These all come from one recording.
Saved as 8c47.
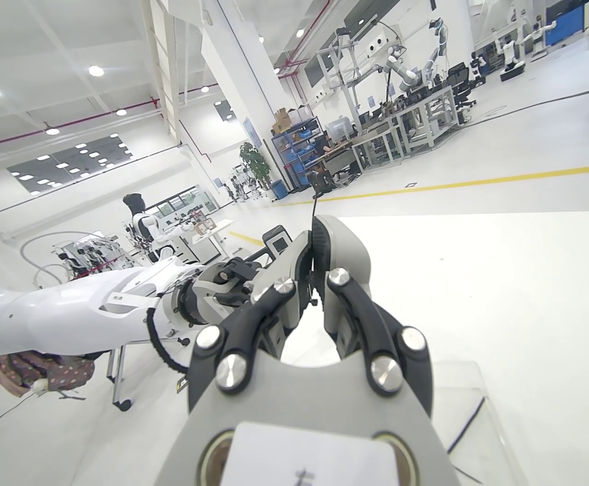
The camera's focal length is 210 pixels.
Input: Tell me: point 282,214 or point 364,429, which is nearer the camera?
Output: point 364,429
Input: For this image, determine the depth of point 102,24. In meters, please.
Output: approximately 3.79m
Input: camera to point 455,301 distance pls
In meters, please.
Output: approximately 0.33m
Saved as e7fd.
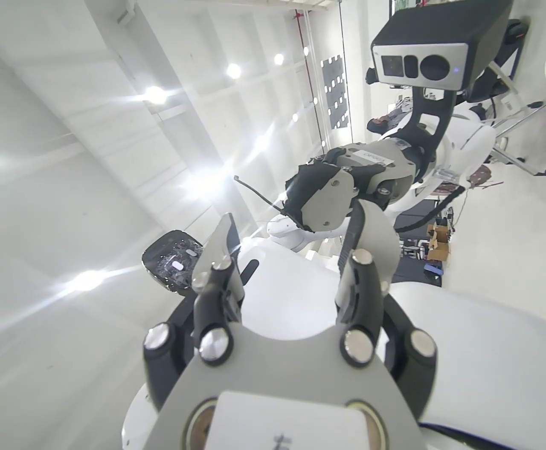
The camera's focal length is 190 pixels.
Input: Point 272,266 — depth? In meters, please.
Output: approximately 0.42m
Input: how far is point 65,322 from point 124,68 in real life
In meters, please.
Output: approximately 4.16m
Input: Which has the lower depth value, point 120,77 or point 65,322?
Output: point 65,322
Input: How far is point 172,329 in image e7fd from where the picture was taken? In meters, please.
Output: approximately 0.07m
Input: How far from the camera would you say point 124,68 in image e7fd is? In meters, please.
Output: approximately 3.30m
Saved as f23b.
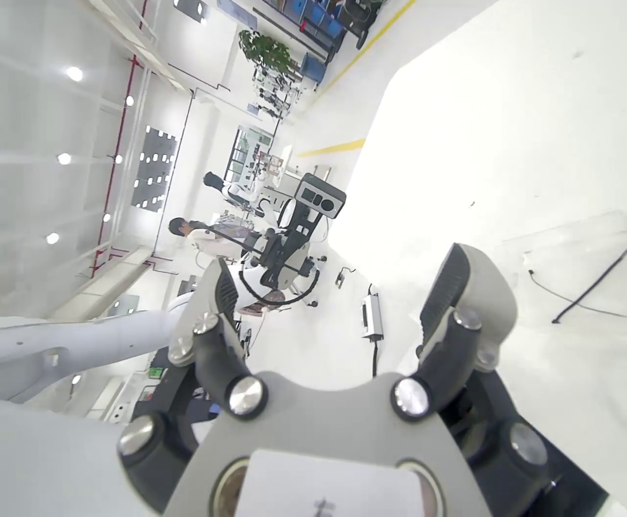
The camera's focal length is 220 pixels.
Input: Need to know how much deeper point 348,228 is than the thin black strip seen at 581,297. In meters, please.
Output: approximately 0.45m
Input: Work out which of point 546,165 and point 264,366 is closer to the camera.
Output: point 546,165
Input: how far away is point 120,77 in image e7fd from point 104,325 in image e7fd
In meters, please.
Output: approximately 4.18m
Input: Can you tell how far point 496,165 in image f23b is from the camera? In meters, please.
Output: approximately 0.32m
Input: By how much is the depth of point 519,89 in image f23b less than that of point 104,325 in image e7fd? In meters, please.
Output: 2.85m
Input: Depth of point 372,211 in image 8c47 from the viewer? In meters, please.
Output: approximately 2.48m
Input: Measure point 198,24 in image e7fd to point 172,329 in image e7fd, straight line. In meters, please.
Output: approximately 5.61m
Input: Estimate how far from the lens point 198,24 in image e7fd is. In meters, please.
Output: approximately 3.81m
